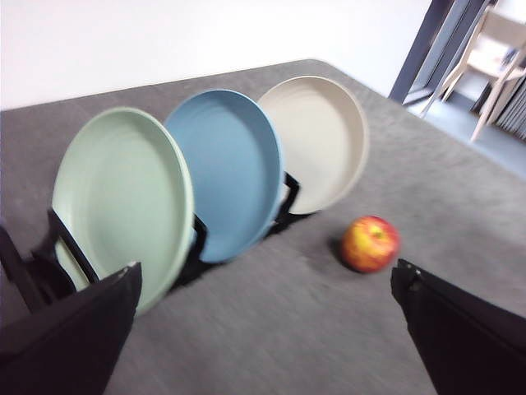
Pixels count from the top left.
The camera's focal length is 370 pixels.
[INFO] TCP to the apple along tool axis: 311 millimeters
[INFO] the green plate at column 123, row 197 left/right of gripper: Left
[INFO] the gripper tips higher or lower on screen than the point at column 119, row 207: Lower
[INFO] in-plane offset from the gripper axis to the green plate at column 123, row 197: Left by 154 millimeters; down by 66 millimeters
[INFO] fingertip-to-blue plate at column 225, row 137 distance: 340 millimeters
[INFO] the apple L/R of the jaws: Right
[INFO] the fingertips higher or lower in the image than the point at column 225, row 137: Lower
